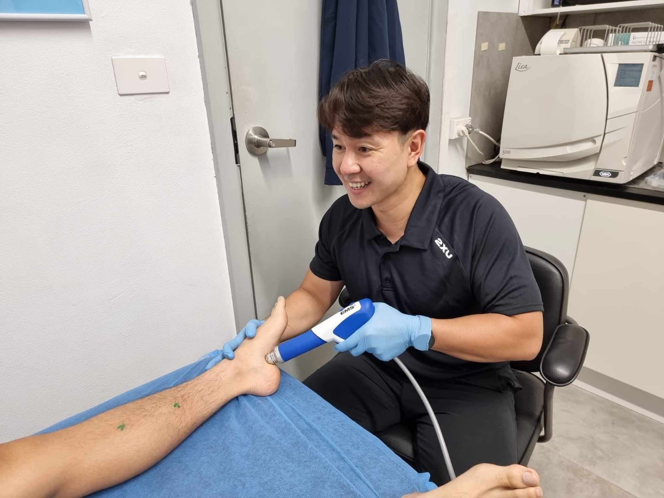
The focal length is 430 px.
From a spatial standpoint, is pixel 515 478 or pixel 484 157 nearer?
pixel 515 478

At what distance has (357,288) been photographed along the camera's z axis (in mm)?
1188

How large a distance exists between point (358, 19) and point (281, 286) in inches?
34.9

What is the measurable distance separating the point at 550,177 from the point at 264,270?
4.00 feet

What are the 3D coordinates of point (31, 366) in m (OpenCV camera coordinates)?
(-0.71, 0.28, 1.01)

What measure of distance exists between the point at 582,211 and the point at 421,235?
3.18 feet

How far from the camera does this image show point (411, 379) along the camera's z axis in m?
1.04

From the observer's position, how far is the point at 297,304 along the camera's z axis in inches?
47.6

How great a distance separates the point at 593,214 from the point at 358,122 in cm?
116

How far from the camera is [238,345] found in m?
1.04

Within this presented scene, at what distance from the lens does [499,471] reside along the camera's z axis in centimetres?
72

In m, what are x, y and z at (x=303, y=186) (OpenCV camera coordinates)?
(-0.10, -0.21, 1.47)

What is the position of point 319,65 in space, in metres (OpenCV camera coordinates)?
(-0.04, -0.59, 1.39)

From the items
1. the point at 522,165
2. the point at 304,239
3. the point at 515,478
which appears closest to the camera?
the point at 515,478

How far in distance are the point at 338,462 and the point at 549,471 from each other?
4.02ft

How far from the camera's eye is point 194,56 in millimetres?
1067

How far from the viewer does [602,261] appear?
5.41 feet

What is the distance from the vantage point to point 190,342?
4.21ft

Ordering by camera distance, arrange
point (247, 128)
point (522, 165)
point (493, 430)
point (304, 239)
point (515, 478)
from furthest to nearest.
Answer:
point (522, 165) > point (304, 239) > point (247, 128) > point (493, 430) > point (515, 478)

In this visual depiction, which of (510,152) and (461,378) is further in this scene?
(510,152)

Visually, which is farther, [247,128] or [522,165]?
[522,165]

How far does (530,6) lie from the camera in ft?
6.29

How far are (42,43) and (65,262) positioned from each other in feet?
1.52
